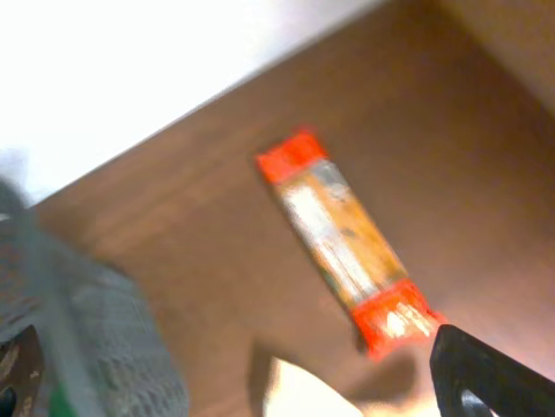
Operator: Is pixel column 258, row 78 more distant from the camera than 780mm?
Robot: no
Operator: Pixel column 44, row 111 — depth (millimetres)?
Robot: 438
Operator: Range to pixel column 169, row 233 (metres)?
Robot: 0.533
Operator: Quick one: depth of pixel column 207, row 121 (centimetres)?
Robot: 58.1
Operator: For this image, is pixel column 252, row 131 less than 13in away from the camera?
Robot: no
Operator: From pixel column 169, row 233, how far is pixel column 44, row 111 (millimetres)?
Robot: 226
